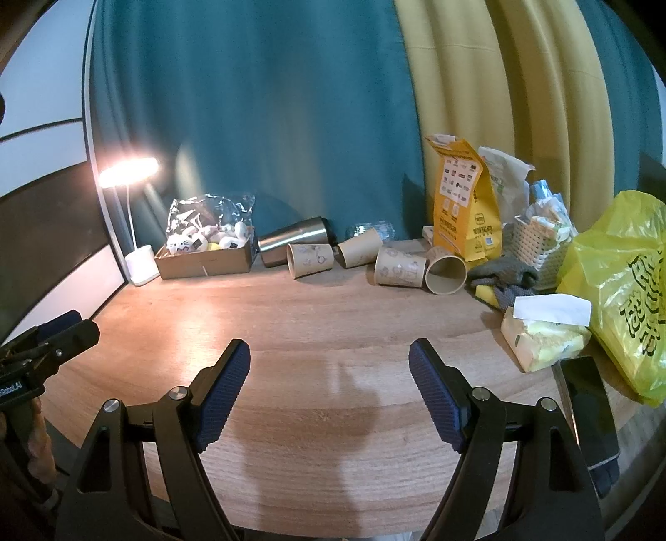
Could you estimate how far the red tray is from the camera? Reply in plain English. This image doesn't seem to have a red tray in it.
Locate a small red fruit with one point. I don't see a small red fruit.
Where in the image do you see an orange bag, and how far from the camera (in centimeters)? (464, 208), 38.8 cm
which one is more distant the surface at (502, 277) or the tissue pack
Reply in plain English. That would be the surface at (502, 277).
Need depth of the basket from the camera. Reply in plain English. It's about 32.7 cm away.
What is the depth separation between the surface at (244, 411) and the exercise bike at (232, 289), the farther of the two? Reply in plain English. This image doesn't seem to have an exercise bike in it.
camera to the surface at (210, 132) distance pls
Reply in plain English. It's roughly 49.1 cm from the lens.
